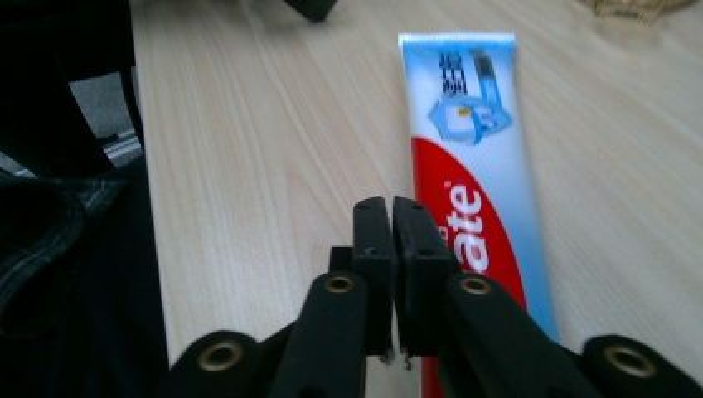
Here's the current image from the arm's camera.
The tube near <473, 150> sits 5 inches from the camera.
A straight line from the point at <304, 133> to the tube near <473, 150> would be 3 inches long.
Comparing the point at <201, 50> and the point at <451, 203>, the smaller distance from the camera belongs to the point at <451, 203>.
